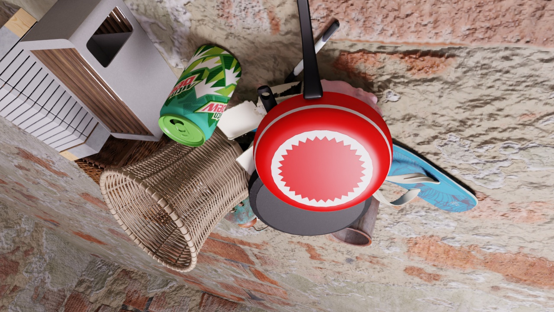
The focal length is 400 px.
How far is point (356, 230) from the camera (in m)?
0.80
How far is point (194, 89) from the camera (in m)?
0.57
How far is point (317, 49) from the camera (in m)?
0.56
